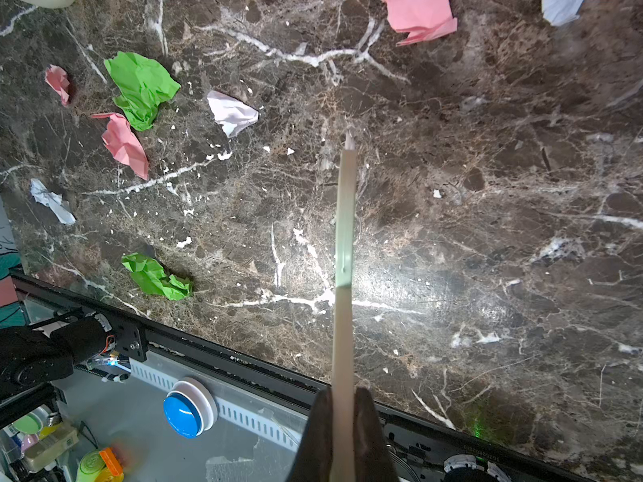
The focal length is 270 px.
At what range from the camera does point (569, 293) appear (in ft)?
0.67

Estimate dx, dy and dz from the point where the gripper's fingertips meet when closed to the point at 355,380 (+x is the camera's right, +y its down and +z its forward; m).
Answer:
(0.036, 0.101, 0.219)

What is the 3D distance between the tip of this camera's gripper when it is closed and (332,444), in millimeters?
20

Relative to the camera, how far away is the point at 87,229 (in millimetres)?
470

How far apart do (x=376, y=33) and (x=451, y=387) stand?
12.37 inches

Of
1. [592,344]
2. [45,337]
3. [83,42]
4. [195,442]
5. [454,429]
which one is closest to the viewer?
[592,344]

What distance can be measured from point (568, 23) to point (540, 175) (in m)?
0.09

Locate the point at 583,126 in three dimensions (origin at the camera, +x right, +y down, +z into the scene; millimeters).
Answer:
(184, -75, 180)

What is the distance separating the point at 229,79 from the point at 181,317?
31.8 centimetres

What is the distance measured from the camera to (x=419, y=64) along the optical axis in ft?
0.71

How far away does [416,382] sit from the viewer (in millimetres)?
279

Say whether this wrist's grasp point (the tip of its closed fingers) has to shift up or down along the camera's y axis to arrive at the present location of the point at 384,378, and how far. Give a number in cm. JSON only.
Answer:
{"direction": "down", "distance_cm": 9.1}

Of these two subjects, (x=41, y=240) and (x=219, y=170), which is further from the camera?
(x=41, y=240)

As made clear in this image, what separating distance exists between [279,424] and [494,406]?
0.28 m

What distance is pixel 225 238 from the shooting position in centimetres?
34.7

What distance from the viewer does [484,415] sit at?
0.837 feet

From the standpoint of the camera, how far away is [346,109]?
0.25 meters

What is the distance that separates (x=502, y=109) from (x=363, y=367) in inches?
10.51

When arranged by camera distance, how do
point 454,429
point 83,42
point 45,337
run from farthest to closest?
point 45,337, point 83,42, point 454,429

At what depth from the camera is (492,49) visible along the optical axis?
0.19m

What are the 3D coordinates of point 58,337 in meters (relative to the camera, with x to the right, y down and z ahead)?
(-0.399, 0.138, 0.436)

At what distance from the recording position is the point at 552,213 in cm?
19.7

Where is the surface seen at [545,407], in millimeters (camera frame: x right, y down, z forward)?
(206, 143, 229)

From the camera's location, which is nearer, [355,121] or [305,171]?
[355,121]

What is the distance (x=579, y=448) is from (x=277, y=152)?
0.39 m

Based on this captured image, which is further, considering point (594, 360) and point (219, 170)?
point (219, 170)

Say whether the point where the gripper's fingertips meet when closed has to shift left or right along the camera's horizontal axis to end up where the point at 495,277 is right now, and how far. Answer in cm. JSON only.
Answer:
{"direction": "right", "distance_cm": 14.6}
